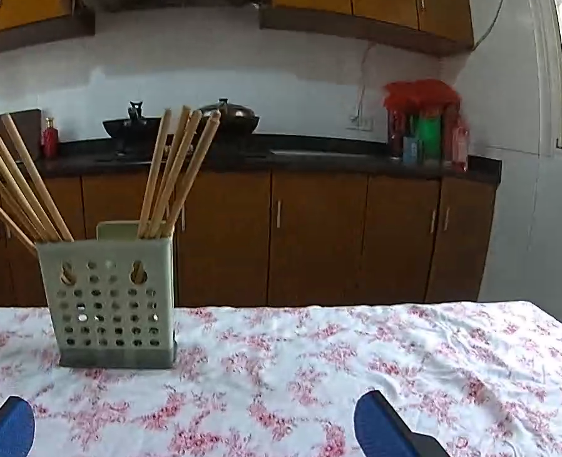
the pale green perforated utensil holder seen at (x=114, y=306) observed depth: 0.34 m.
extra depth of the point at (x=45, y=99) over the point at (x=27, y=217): 1.45 m.
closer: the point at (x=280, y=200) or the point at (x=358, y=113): The point at (x=280, y=200).
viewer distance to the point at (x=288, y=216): 1.57 m.
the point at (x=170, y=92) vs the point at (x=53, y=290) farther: The point at (x=170, y=92).
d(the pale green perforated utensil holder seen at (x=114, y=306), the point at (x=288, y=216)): 1.25 m.
